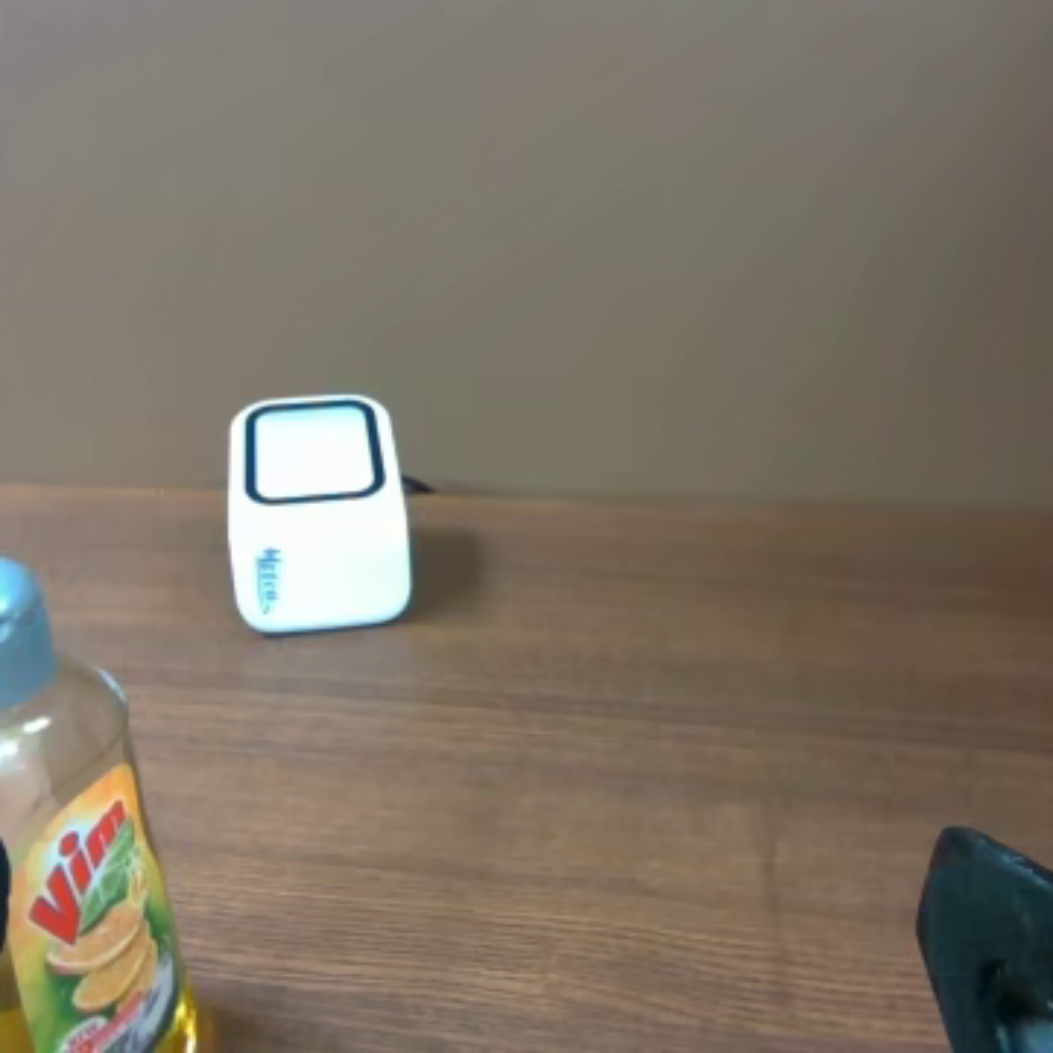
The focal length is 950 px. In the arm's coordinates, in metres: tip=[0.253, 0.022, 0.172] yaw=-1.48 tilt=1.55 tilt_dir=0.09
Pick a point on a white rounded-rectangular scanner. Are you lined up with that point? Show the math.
White rounded-rectangular scanner: at (314, 478)
Going straight down, the gripper lands: below the image
Error right in the image ≈ -0.084 m
Error up in the image ≈ 0.389 m
Image right, in the arm's axes = (cos(yaw), sin(yaw)) = (cos(-1.48), sin(-1.48)) = (0.091, -0.996)
Image up, in the arm's axes = (-sin(yaw), cos(yaw)) = (0.996, 0.091)
Move = error right × image right + error up × image up = -0.084 × (0.091, -0.996) + 0.389 × (0.996, 0.091) = (0.380, 0.119) m
Target = tip + move = (0.253, 0.022) + (0.380, 0.119) = (0.633, 0.141) m
Distance to move = √(0.380² + 0.119²) = 0.398 m
Lined up (within 0.02 m)? 0.398 ≥ 0.02, so no
